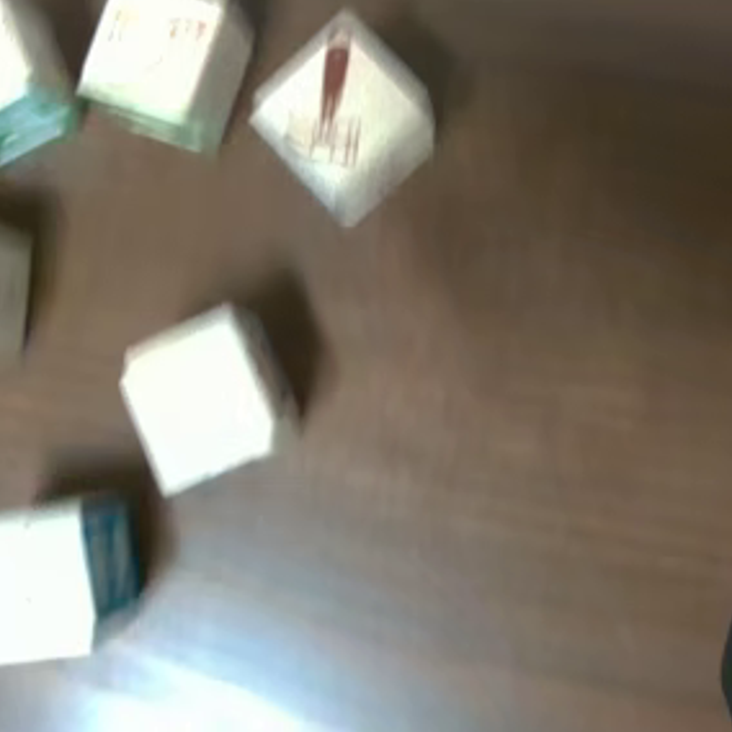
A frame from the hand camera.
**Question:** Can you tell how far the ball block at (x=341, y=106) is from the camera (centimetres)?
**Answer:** 18.9 centimetres.

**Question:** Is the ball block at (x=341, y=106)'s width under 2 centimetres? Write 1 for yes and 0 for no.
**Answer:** 0

